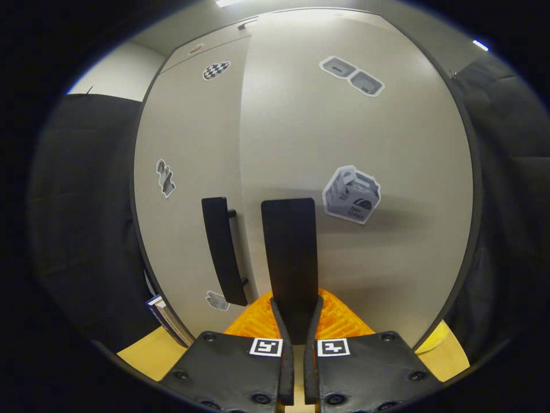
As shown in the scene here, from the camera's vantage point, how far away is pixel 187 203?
0.212 meters

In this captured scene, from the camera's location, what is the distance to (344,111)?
121mm

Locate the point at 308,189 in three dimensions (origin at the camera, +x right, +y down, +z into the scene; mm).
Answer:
(26, -15, 140)

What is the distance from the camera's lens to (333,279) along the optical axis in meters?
0.147

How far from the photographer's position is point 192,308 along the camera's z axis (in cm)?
26.3

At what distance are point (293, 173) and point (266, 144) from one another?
3.5 centimetres

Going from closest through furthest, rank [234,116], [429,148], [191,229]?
1. [429,148]
2. [234,116]
3. [191,229]

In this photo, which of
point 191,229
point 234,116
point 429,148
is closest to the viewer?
point 429,148

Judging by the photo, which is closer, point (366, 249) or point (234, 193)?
point (366, 249)

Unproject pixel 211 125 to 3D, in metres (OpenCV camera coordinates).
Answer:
(-0.074, -0.102, 0.181)

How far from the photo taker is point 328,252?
144 millimetres

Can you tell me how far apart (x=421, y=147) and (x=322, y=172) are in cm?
8.9

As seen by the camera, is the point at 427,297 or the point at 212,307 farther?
the point at 212,307

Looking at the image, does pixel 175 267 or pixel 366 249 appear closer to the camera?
pixel 366 249

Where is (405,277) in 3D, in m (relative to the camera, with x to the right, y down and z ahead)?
(0.120, 0.076, 0.128)

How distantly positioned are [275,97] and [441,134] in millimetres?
151

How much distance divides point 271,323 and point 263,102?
7.26 inches

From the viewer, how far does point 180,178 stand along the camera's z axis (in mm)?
210

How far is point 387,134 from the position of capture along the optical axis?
115mm

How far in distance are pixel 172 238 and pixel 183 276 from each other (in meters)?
0.072

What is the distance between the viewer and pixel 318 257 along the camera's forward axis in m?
0.147

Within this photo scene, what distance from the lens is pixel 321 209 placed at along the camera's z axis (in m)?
0.140

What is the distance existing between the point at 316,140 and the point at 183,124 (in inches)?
6.84
